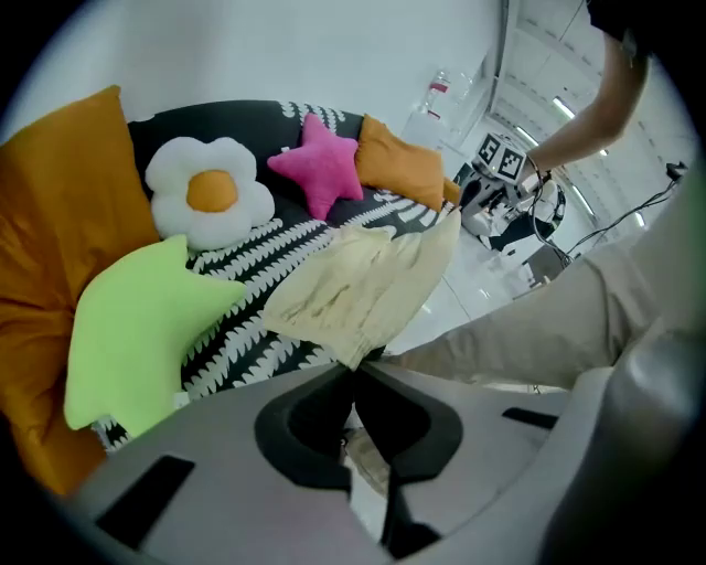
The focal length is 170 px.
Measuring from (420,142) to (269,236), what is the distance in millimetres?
1386

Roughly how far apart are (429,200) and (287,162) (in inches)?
27.80

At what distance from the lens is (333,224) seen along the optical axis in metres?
0.50

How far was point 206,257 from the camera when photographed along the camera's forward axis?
28.7cm

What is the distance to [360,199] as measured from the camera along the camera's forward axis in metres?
0.61

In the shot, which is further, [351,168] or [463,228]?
[463,228]

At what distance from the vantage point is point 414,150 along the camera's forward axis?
66.0cm

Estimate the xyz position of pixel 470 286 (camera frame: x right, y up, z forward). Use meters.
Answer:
(1.094, -0.057, 1.357)

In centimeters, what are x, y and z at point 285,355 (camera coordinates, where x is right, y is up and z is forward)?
(-11.4, -12.7, 25.3)

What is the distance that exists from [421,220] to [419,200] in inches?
6.36

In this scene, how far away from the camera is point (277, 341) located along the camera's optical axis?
0.851ft

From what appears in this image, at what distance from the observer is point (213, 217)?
0.31 meters

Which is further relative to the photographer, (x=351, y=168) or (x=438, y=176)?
(x=438, y=176)

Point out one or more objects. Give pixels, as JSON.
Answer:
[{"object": "shorts", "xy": [364, 281]}]

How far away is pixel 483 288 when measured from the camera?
143.1 cm

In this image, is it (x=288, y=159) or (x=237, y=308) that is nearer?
(x=237, y=308)

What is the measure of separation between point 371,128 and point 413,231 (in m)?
0.54

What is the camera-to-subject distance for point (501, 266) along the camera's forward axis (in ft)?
6.39
